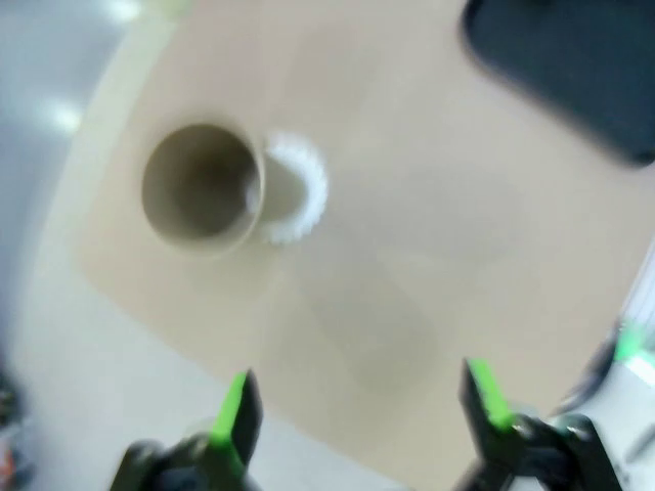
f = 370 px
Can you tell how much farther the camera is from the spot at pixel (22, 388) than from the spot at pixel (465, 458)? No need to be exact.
126 mm.
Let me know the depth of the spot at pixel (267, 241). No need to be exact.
365 mm.
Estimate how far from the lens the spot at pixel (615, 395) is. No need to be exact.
376 mm.
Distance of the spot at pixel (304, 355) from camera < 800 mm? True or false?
True.
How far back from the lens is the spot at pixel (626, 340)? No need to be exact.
419 mm.
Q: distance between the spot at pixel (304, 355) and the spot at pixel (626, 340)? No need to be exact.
476 mm.
